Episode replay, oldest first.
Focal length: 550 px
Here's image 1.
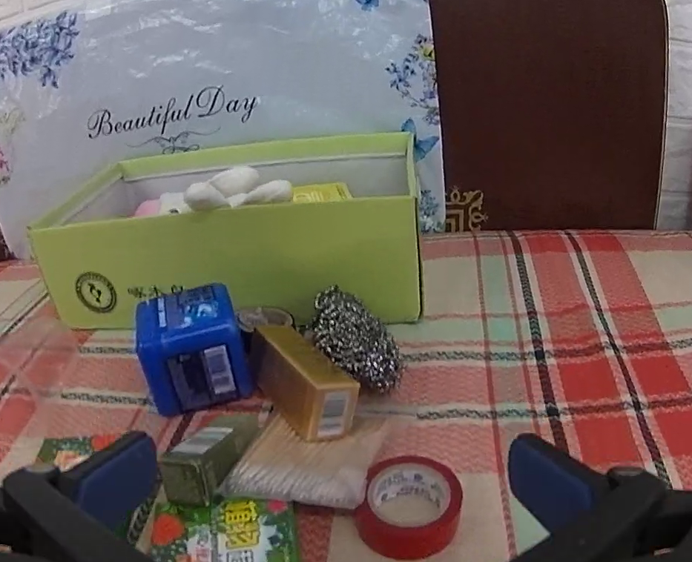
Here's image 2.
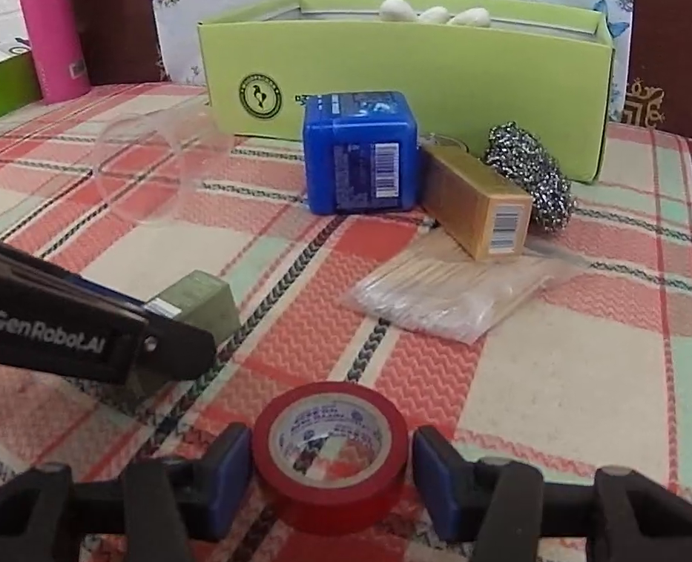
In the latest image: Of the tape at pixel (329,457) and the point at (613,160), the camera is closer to the tape at pixel (329,457).
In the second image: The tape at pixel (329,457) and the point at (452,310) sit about 9 cm from each other.
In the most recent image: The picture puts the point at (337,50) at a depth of 33 cm.
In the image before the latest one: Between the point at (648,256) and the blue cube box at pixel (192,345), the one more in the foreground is the blue cube box at pixel (192,345).
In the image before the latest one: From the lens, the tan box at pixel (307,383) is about 27 cm away.
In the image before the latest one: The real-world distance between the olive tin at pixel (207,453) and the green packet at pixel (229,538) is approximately 4 cm.
